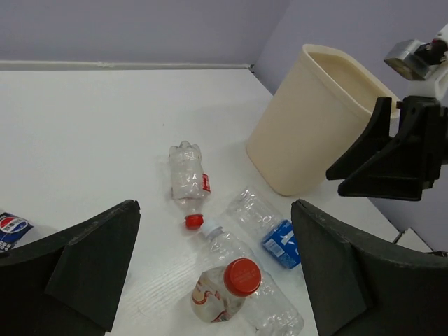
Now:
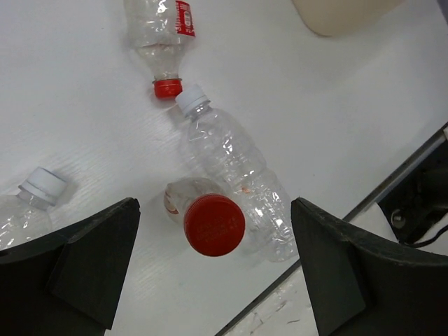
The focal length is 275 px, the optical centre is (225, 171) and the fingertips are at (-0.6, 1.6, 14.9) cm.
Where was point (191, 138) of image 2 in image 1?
[212, 249]
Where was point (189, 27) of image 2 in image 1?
[208, 187]
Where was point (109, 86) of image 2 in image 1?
[156, 220]
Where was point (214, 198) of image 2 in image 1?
[243, 259]
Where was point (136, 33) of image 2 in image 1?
[177, 190]
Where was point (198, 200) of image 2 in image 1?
[232, 262]
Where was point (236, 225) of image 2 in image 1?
[256, 273]
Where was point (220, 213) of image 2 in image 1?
[247, 266]
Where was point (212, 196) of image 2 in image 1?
[241, 259]
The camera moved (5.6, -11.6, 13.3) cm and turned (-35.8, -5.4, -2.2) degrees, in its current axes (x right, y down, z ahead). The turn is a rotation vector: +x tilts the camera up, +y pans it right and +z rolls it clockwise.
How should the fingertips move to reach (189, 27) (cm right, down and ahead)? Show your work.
In image 1: (208, 187)
Lens distortion: small
Without the rotation = (208, 187) rotated by (35.8, 5.4, 2.2) degrees = (237, -4)
Shift in x = 237 - 189 = 48 px
Pixels from centre = 237 - 225 = 12 px
Depth = (focal length * move right - pixels from centre * move ahead) / shift = (275 * 5.6 - 12 * 13.3) / 48 = (1540 - 159.6) / 48 = 1380.4 / 48 = 28.8 cm
Right of the camera ≈ -3.9 cm
Down from the camera ≈ -15.3 cm
Offset = (right, down, depth) - fingertips = (-3.9, -15.3, 28.8) - (-0.6, 1.6, 14.9) = (-3.3, -16.9, 13.9) cm
Between the fingers? no
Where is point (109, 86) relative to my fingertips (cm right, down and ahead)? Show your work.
In image 1: (156, 220)
Lens distortion: small
Without the rotation = (156, 220) rotated by (35.8, 5.4, 2.2) degrees = (180, 37)
Shift in x = 180 - 109 = 71 px
Pixels from centre = 180 - 225 = -45 px
Depth = (focal length * move right - pixels from centre * move ahead) / shift = (275 * 5.6 - (-45) * 13.3) / 71 = (1540 - (-598.5)) / 71 = 2138.5 / 71 = 30.1 cm
Right of the camera ≈ -12.9 cm
Down from the camera ≈ -9.5 cm
Offset = (right, down, depth) - fingertips = (-12.9, -9.5, 30.1) - (-0.6, 1.6, 14.9) = (-12.3, -11.1, 15.2) cm
Between the fingers? no
